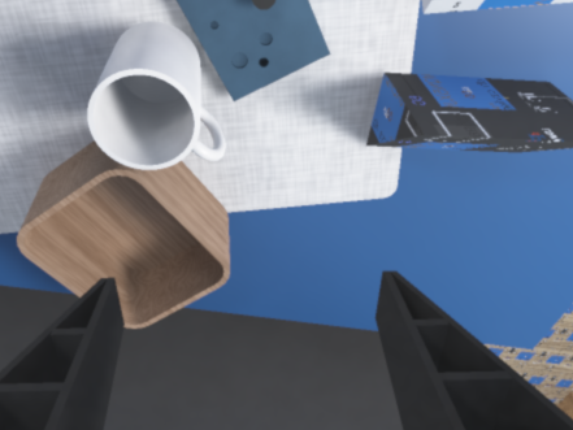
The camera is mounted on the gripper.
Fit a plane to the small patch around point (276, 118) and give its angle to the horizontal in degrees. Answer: 0
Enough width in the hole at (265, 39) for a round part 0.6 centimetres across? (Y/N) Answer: Y
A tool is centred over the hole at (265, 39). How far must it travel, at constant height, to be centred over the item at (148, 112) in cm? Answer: 9.6
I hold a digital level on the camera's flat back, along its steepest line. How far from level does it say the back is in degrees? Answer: 38
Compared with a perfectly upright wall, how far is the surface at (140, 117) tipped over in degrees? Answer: 1
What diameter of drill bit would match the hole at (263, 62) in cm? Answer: 0.8
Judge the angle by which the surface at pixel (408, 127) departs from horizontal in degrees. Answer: 90
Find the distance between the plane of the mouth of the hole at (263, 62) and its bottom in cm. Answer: 1.4
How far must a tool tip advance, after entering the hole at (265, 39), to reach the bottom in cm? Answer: 0.4
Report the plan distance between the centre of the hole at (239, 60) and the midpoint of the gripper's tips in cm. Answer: 7.0
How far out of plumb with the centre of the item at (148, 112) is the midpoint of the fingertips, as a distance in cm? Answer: 10.0
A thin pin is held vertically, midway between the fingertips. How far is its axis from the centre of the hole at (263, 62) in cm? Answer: 7.8
